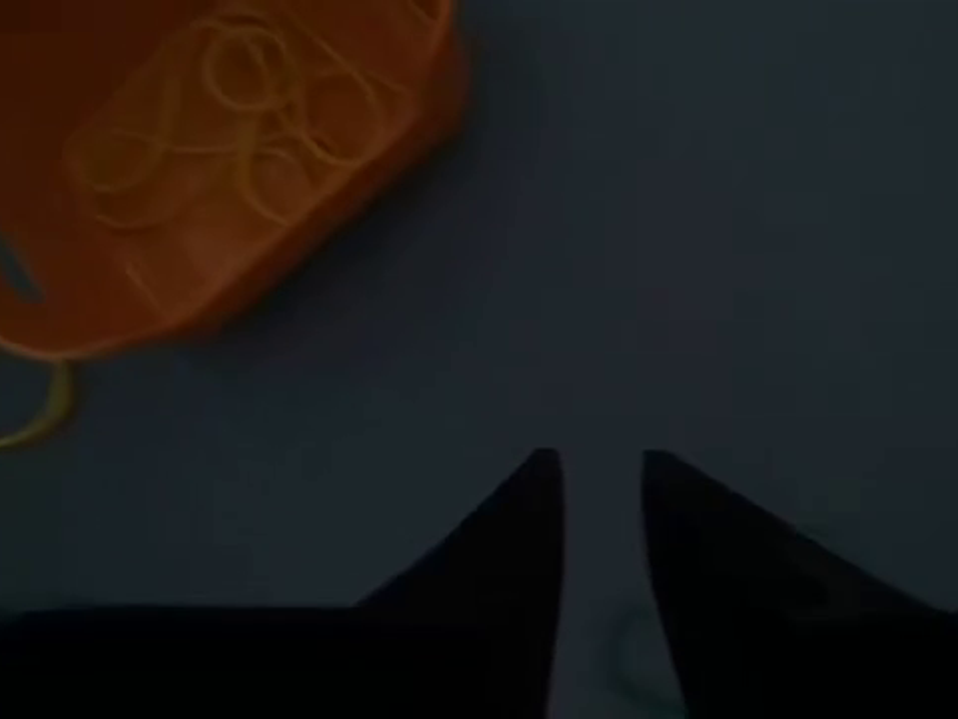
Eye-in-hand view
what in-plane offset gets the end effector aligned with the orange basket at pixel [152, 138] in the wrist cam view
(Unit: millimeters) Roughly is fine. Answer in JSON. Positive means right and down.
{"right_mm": -144, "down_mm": -51}
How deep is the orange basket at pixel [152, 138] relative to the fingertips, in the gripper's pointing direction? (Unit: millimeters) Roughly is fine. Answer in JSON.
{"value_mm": 133}
